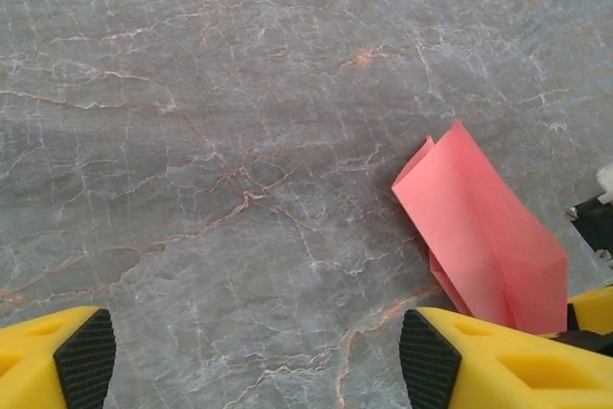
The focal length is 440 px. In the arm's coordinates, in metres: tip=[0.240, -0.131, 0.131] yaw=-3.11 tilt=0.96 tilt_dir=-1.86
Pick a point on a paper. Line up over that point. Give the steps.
Paper: at (497, 262)
Spot straight below the gripper: (148, 350)
Offset right in the picture ≈ 0.213 m
Offset up in the picture ≈ 0.052 m
Picture right, in the arm's axes = (cos(yaw), sin(yaw)) = (cos(-3.11), sin(-3.11)) = (-1.000, -0.032)
Picture up, in the arm's axes = (-sin(yaw), cos(yaw)) = (0.032, -1.000)
Move = offset right × picture right + offset up × picture up = 0.213 × (-1.000, -0.032) + 0.052 × (0.032, -1.000) = (-0.211, -0.059) m
New position = tip + move = (0.240, -0.131) + (-0.211, -0.059) = (0.029, -0.190) m
Distance to move = √((-0.211)² + (-0.059)²) = 0.219 m
Lined up before moving (within 0.02 m)? 0.219 ≥ 0.02, so no
